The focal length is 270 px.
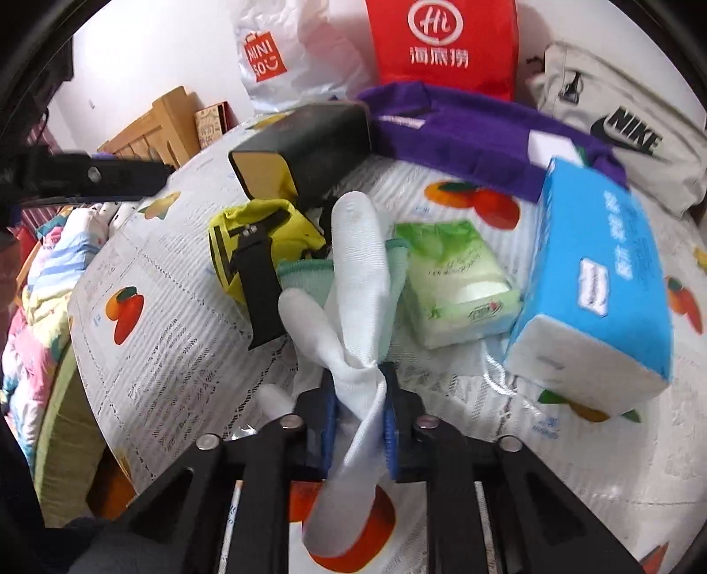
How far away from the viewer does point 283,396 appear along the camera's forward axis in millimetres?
126

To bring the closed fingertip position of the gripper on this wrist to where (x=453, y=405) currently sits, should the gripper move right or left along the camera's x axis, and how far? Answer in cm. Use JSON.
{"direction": "right", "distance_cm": 4.4}

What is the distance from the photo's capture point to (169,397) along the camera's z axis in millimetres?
139

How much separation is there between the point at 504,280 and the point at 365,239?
7.6cm

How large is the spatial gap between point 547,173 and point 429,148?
11.1 cm

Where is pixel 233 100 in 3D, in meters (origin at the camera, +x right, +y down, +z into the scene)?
(-0.388, -0.616, 0.599)

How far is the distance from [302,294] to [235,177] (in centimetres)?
25.5

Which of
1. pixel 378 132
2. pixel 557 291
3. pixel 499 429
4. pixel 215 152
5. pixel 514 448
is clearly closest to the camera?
pixel 514 448

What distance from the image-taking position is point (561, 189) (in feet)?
0.393

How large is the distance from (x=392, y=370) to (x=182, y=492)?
0.289 feet

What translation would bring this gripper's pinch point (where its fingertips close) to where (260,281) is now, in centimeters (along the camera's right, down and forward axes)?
(-5.4, -4.7, 0.8)

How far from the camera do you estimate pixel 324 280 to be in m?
0.132

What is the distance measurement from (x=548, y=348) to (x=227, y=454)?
0.124 m

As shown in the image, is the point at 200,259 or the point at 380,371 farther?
the point at 200,259

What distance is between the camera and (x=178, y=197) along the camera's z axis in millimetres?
295

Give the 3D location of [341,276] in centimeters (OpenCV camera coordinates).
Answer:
(-0.7, -1.0, 10.9)

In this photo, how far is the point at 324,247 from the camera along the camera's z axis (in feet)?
0.545

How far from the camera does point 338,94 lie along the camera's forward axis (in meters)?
0.364

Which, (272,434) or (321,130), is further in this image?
(321,130)

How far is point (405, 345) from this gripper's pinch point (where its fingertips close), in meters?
0.028

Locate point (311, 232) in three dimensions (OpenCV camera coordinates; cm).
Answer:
(-3.3, -4.7, 18.2)

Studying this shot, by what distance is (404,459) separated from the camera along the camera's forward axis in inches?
2.63

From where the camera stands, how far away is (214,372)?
14.6 centimetres

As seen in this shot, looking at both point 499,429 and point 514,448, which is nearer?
point 514,448

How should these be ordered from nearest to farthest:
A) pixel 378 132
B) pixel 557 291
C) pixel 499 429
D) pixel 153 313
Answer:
pixel 557 291, pixel 499 429, pixel 153 313, pixel 378 132

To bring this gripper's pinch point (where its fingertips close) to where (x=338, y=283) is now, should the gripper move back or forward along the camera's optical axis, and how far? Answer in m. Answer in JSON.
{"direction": "back", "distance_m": 0.018}
